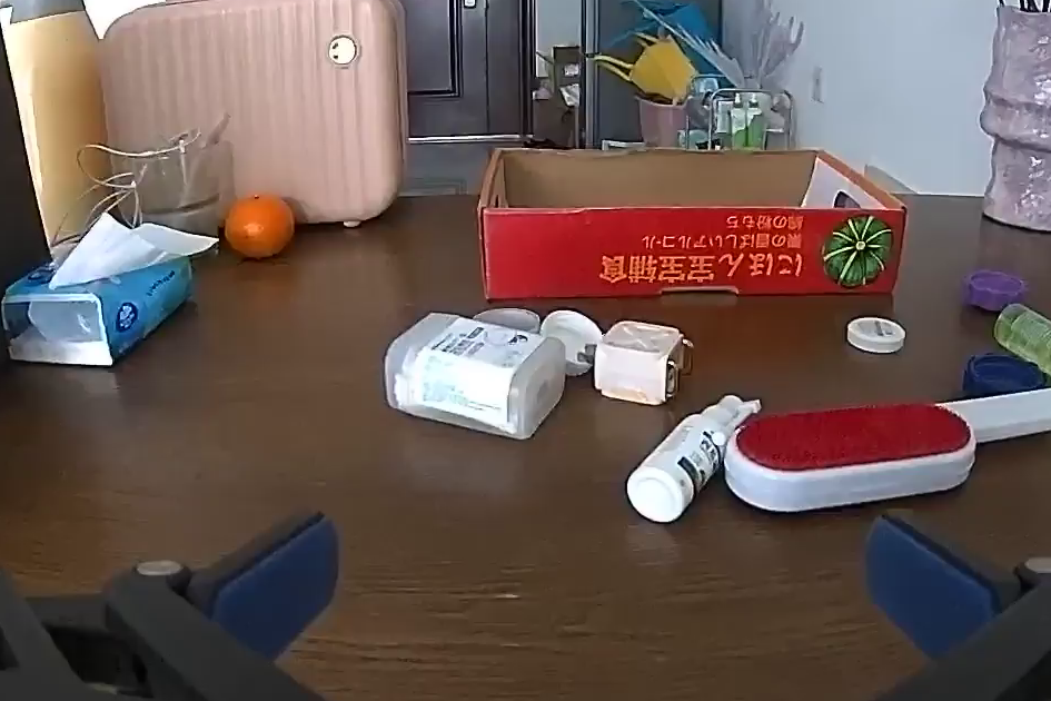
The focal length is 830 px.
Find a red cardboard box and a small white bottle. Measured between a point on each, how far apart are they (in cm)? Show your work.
Red cardboard box: pixel (569, 221), depth ≈ 59.2 cm
Small white bottle: pixel (687, 457), depth ≈ 37.2 cm
Gap across the image ≈ 14.5 cm
Depth gap = 59.2 - 37.2 = 22.0 cm
Total distance = √(gap across the image² + depth gap²) = √(14.5² + 22.0²) = 26.3 cm
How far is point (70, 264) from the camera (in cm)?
47.8
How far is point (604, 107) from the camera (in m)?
3.290
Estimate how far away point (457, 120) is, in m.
4.938
